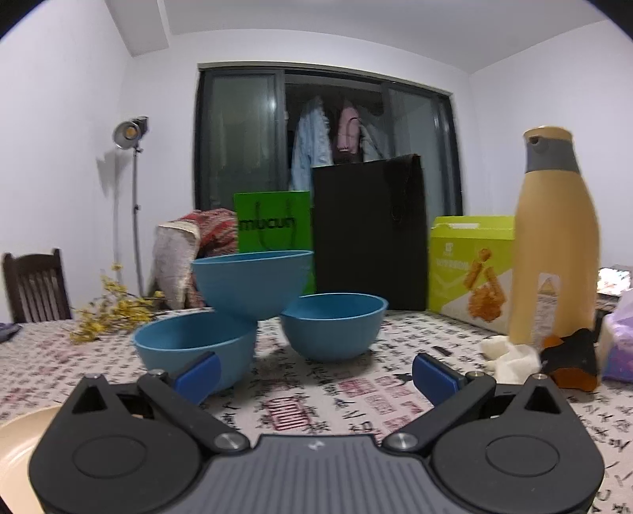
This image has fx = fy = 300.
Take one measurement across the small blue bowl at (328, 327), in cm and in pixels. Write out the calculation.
Actual size ≈ 12.4 cm
Edge pixels: (282, 327), (379, 327)
Apparent size = 379 - 282 = 97 px
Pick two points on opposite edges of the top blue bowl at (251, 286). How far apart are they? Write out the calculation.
Actual size ≈ 12.8 cm
Edge pixels: (198, 289), (306, 283)
Apparent size = √((306 - 198)² + (289 - 283)²) = 108 px
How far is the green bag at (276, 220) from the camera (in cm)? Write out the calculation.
Actual size ≈ 16.7 cm
Edge pixels: (237, 222), (310, 220)
Apparent size = √((310 - 237)² + (222 - 220)²) = 73 px
Distance = focal length · actual size / apparent size = 300 · 16.7 / 73 = 68.6 cm
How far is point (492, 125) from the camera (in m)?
2.309
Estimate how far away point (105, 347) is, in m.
0.442
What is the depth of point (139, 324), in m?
0.557
